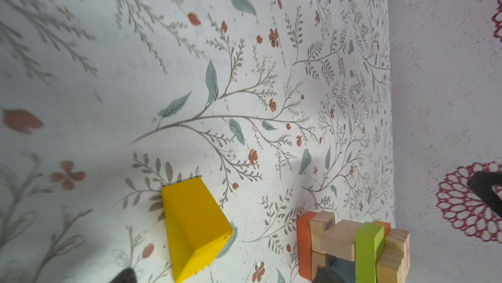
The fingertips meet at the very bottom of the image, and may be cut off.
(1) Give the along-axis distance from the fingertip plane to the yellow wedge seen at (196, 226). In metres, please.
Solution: about 0.030 metres
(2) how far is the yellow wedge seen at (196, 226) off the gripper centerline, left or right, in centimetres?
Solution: left 1.7 centimetres
